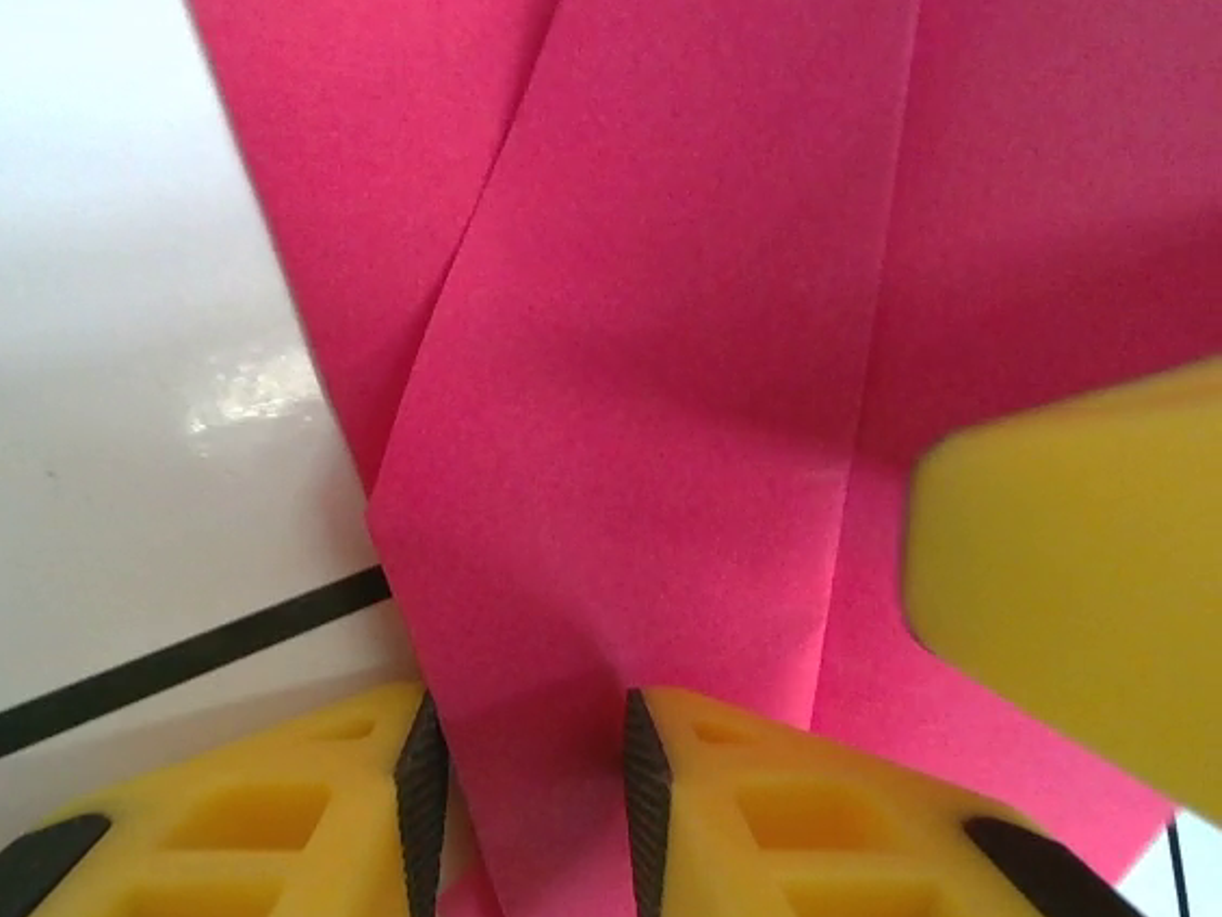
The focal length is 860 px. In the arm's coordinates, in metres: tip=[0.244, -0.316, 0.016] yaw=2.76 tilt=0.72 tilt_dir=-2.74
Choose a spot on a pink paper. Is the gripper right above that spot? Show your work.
Pink paper: pixel (612, 488)
Going straight down, the gripper lands at: (529, 720)
Error right in the image: about 0.008 m
Error up in the image: about 0.027 m
Image right, in the arm's axes = (cos(yaw), sin(yaw)) = (cos(2.76), sin(2.76)) = (-0.928, 0.372)
Image up, in the arm's axes = (-sin(yaw), cos(yaw)) = (-0.372, -0.928)
Move = error right * image right + error up * image up = 0.008 * (-0.928, 0.372) + 0.027 * (-0.372, -0.928) = (-0.017, -0.022) m
Target = tip + move = (0.244, -0.316) + (-0.017, -0.022) = (0.227, -0.338) m
Length of the move = sqrt((-0.017)^2 + (-0.022)^2) = 0.028 m
Lined up (within 0.02 m)? 0.028 >= 0.02, so no
